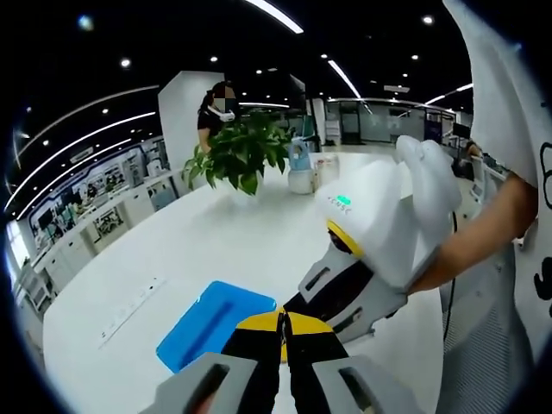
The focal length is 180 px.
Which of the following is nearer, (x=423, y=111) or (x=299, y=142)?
(x=299, y=142)

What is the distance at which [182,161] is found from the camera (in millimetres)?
2793

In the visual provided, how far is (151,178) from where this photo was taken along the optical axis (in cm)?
242.2

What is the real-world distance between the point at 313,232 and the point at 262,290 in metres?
0.215

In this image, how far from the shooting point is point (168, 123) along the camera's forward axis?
8.175 ft

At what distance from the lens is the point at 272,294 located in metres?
0.316

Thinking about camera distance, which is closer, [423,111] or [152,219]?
[152,219]

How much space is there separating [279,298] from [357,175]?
273mm

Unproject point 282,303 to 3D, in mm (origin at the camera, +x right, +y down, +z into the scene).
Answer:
(-5, 142, 296)

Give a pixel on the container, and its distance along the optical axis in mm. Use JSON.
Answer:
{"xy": [216, 323], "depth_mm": 261}

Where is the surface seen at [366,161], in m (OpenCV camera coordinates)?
(0.566, -0.418, 1.123)

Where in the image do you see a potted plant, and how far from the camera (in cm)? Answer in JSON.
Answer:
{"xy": [241, 155], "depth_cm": 48.7}

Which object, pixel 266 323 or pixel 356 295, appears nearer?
pixel 266 323

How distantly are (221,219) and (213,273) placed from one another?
279 millimetres

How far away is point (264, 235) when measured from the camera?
1.610 feet

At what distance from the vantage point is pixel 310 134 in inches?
71.88

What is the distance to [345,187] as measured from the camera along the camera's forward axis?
0.302ft

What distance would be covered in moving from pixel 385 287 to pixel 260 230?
43.5 centimetres

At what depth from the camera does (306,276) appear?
160mm
